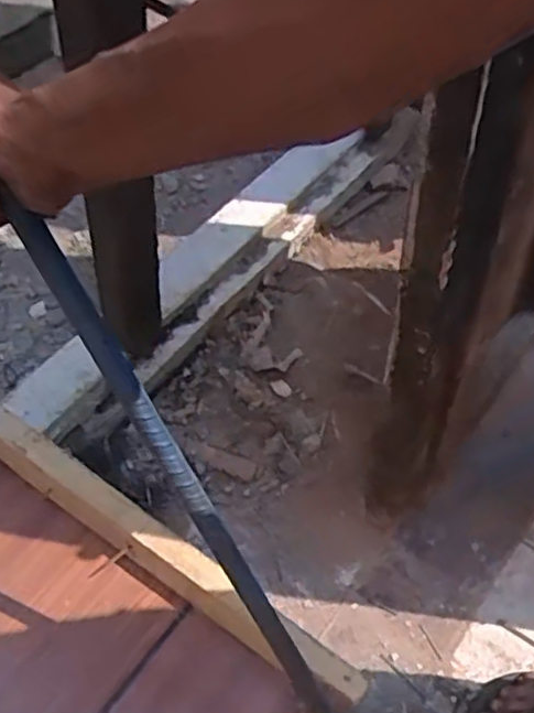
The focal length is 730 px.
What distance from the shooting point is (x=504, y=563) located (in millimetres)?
920

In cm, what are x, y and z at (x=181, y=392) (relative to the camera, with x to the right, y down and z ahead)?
(-11.8, 5.3, 101.1)

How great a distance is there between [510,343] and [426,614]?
42.5cm

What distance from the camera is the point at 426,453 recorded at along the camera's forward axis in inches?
32.84

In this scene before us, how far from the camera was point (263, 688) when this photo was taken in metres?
0.754

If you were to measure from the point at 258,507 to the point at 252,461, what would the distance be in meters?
0.069

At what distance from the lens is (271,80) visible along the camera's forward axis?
38.4 centimetres

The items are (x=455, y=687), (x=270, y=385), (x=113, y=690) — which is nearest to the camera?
(x=113, y=690)

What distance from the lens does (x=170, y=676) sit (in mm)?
730

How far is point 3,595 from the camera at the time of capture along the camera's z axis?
75.9 centimetres

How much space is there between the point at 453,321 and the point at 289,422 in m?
0.371

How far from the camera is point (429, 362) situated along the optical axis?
71.8cm

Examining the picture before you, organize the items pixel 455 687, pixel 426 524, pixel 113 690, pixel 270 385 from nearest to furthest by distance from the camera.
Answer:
pixel 113 690 → pixel 455 687 → pixel 426 524 → pixel 270 385

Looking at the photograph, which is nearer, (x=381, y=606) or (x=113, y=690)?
(x=113, y=690)

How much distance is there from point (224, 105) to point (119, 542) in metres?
0.544

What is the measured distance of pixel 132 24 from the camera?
1.053 m

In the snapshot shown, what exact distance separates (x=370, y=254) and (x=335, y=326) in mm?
170

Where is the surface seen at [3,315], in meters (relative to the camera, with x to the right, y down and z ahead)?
(-0.372, -0.053, 1.063)

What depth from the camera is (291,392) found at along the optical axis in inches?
40.94

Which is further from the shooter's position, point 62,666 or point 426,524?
point 426,524

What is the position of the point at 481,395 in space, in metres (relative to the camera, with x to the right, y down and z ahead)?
(0.302, 0.057, 1.034)

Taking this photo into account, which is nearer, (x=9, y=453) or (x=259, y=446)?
(x=9, y=453)

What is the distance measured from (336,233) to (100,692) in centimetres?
81.9
